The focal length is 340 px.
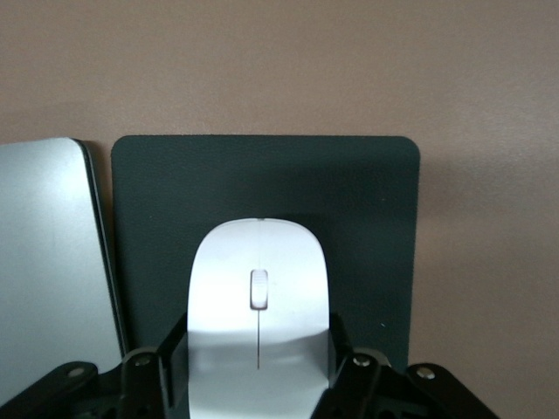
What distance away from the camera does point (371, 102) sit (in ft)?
0.568

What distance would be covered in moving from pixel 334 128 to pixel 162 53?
9.7 centimetres

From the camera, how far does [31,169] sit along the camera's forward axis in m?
0.170

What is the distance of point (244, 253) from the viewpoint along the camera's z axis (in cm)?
13.7

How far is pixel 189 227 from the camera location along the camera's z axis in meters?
0.183

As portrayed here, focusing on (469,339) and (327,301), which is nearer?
(327,301)

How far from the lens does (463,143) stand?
6.84 inches

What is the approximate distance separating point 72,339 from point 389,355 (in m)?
0.173

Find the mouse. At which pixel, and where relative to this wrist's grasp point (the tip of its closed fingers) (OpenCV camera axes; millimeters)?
(259,263), offset (1, -42, -28)

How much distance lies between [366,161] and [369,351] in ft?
0.309

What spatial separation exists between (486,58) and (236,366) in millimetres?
187

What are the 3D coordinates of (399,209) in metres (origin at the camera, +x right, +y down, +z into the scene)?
(0.062, -0.002, 0.177)

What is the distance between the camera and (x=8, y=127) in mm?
182

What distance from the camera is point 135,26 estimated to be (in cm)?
17.4

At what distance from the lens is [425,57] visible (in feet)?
0.557

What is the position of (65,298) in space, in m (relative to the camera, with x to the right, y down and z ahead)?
(-0.115, 0.045, 0.178)

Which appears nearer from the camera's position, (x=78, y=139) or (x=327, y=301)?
(x=327, y=301)
